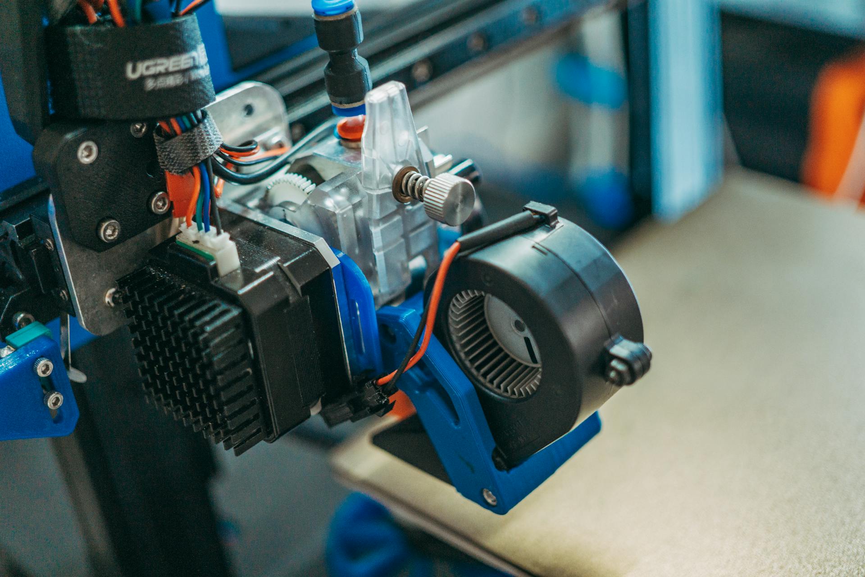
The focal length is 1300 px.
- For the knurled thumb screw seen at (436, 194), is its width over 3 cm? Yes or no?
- No.
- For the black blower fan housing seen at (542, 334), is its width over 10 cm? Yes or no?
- No.
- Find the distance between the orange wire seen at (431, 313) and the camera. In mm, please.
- The orange wire seen at (431, 313) sits about 300 mm away.
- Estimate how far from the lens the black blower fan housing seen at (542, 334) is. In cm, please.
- The depth is 28.8 cm.
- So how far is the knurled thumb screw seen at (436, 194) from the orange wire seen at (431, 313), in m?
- It comes to 0.028 m.
